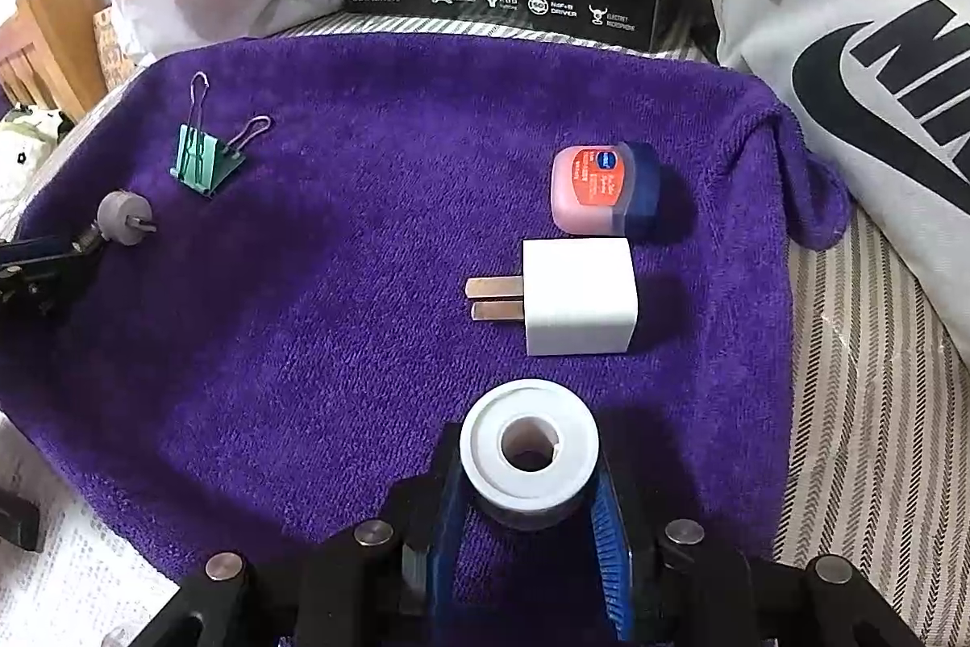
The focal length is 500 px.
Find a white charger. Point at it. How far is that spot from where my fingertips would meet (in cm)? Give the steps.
Where the fingertips would meet: pixel (533, 449), depth ≈ 12.9 cm
White charger: pixel (574, 297), depth ≈ 12.0 cm
Ahead = object depth - fingertip depth = 12.0 - 12.9 = -0.9 cm
Right of the fingertips ≈ 1.0 cm
Down from the fingertips ≈ -4.0 cm
Total distance = sqrt(ahead^2 + right^2 + down^2) = sqrt((-0.9)^2 + 1.0^2 + (-4.0)^2) = 4.2 cm
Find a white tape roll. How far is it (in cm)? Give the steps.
Position in the image: (529, 439)
Edges: (470, 481), (595, 423)
Span in pixels = sqrt((595 - 470)^2 + (481 - 423)^2) = 138 px
Physical span ≈ 2.8 cm
Distance from the camera = focal length * physical span / span in pixels = 500 * 2.8 / 138 = 10.1 cm
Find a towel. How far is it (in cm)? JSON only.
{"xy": [243, 381], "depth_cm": 13.8}
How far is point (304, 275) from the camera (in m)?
0.159
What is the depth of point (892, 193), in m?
0.139
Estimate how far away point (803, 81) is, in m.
0.158
